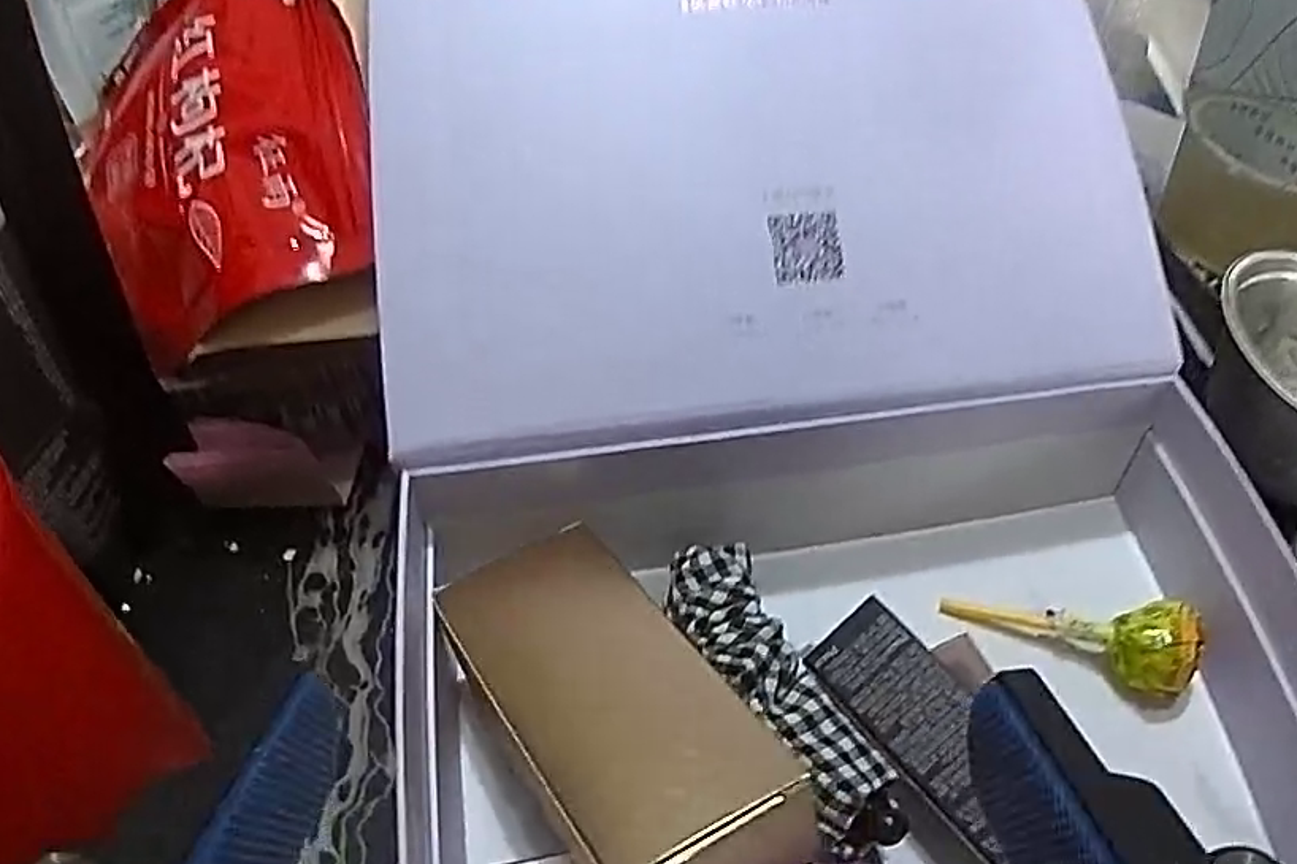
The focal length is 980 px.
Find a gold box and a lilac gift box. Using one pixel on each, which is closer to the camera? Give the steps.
Gold box: pixel (677, 802), depth ≈ 17.6 cm
Lilac gift box: pixel (766, 229), depth ≈ 25.0 cm
Depths: 17.6 < 25.0
Closer: gold box
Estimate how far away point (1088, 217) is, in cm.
25.8
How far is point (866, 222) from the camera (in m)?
0.252
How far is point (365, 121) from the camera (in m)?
0.251
